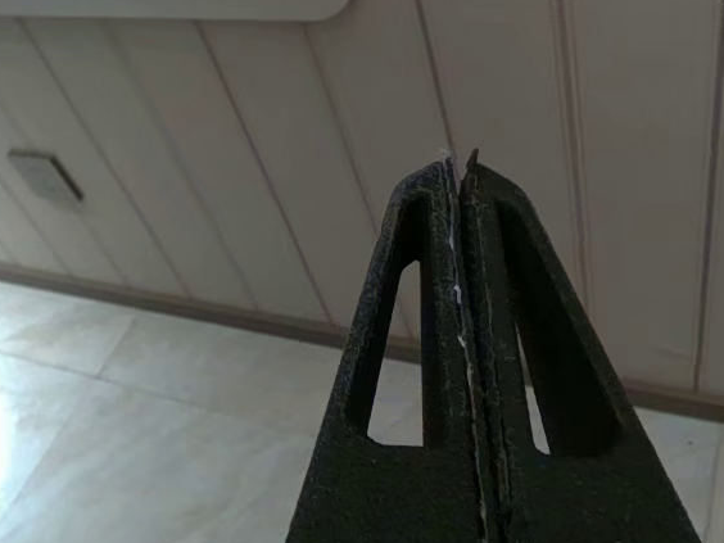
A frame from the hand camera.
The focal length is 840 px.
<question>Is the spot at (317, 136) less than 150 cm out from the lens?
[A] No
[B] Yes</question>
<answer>B</answer>
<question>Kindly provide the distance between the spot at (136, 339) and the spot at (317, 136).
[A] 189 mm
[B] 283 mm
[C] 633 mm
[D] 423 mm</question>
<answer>C</answer>
